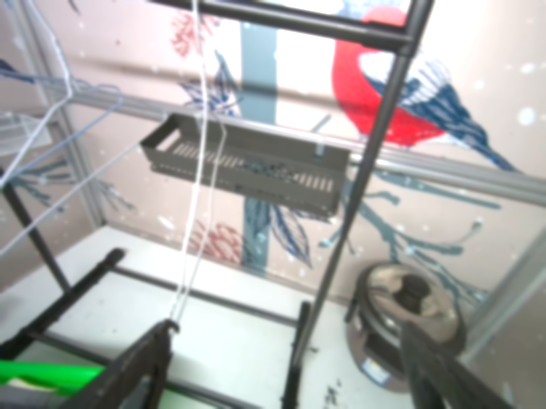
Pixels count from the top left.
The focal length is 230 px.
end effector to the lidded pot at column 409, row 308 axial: 24.5cm
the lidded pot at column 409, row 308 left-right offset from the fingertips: right by 23.3cm
